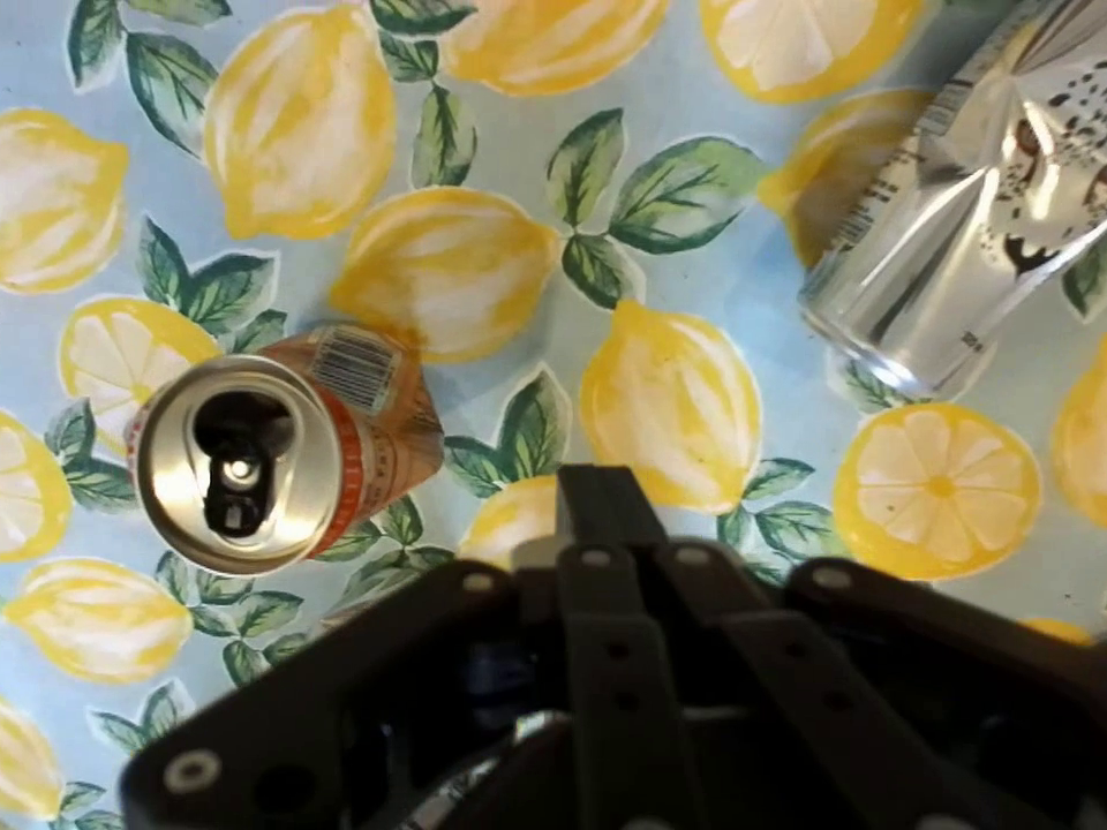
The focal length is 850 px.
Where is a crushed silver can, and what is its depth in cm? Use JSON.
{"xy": [1040, 145], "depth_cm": 24.0}
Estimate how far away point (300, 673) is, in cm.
10.1
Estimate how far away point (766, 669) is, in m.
0.095
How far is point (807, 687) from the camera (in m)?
0.092
